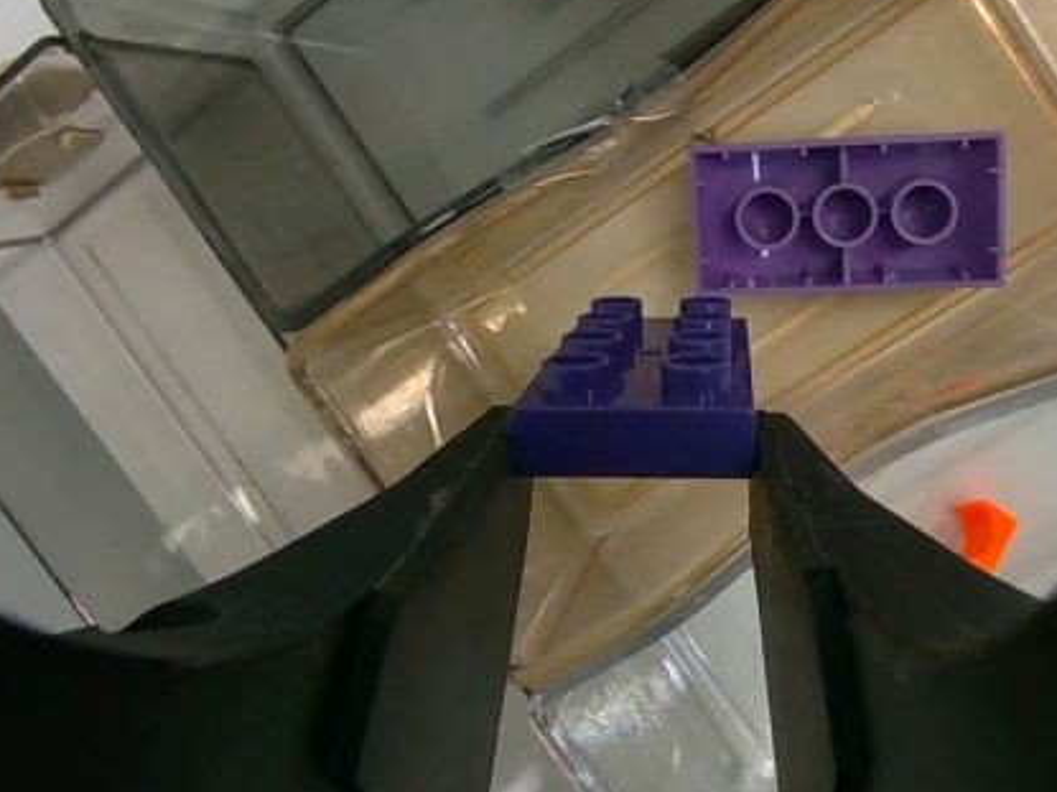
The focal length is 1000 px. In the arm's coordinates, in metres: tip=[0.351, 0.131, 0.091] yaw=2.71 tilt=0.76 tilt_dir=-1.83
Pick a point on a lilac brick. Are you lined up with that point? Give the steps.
Lilac brick: at (849, 212)
Going straight down, the gripper lands at: (637, 430)
Error right in the image ≈ 0.031 m
Error up in the image ≈ 0.031 m
Image right, in the arm's axes = (cos(yaw), sin(yaw)) = (cos(2.71), sin(2.71)) = (-0.908, 0.418)
Image up, in the arm's axes = (-sin(yaw), cos(yaw)) = (-0.418, -0.908)
Move = error right · image right + error up · image up = 0.031 · (-0.908, 0.418) + 0.031 · (-0.418, -0.908) = (-0.041, -0.015) m
New position = tip + move = (0.351, 0.131) + (-0.041, -0.015) = (0.310, 0.116) m
Length of the move = √((-0.041)² + (-0.015)²) = 0.044 m
Lined up (within 0.02 m)? 0.044 ≥ 0.02, so no
